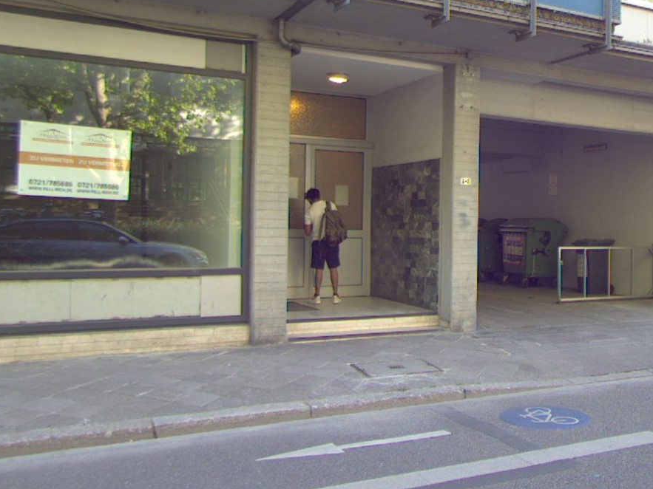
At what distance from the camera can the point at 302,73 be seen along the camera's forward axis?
10410 millimetres

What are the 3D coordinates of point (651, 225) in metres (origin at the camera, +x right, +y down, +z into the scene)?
(6.04, -0.33, 12.81)

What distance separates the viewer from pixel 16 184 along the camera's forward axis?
306 inches

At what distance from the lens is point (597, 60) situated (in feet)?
31.6

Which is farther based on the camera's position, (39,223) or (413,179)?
(39,223)

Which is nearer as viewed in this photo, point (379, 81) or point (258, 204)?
point (258, 204)

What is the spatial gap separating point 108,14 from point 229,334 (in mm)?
3486

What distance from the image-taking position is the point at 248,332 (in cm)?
846

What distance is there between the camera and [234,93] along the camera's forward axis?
29.5ft

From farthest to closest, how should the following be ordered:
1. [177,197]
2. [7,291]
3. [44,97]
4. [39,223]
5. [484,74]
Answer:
[39,223] > [44,97] > [177,197] > [484,74] > [7,291]

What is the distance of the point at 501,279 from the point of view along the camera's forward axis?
51.2 ft

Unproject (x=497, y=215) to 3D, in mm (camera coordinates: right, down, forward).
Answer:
(3901, -638, 16201)

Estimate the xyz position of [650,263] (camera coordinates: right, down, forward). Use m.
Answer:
(6.01, 0.35, 12.81)

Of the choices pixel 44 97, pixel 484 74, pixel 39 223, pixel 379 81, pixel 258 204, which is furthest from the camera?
pixel 39 223

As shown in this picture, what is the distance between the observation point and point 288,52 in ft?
30.0

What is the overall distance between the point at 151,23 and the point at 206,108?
2.03 meters

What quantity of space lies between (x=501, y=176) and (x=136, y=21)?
11.3 metres

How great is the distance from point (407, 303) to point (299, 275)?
1966 millimetres

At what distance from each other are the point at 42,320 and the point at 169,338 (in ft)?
3.99

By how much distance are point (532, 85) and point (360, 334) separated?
4478mm

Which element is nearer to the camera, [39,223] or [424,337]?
[424,337]

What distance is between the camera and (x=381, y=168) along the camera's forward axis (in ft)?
35.8

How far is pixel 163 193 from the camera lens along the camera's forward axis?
44.6 ft
